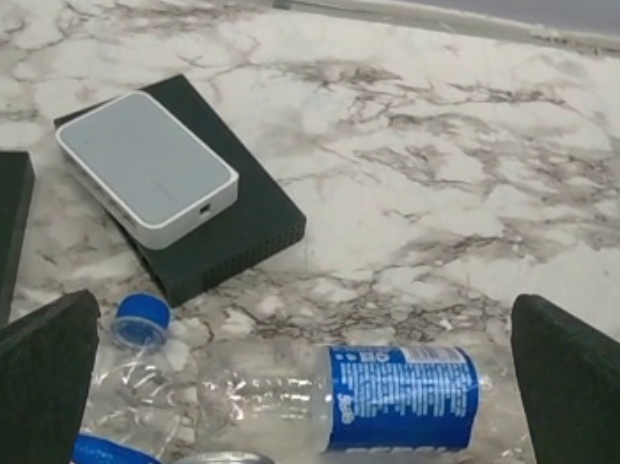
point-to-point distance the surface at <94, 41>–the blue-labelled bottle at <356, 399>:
0.378 m
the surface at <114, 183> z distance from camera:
0.419 m
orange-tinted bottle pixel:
not in the image
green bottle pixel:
no green bottle in view
